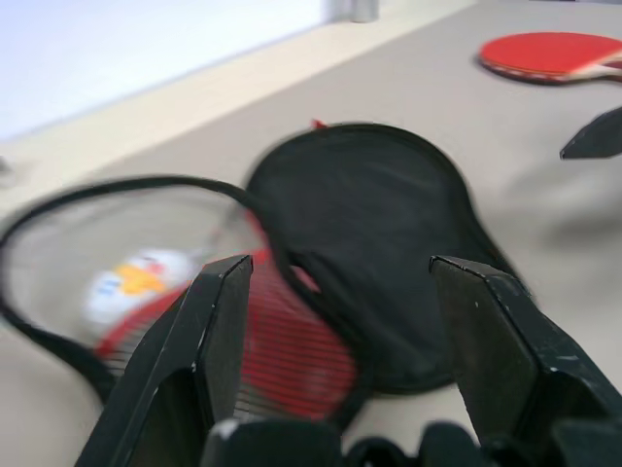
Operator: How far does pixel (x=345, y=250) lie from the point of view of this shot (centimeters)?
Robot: 26
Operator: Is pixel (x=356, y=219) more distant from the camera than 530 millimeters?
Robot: no
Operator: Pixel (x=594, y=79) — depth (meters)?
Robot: 0.43
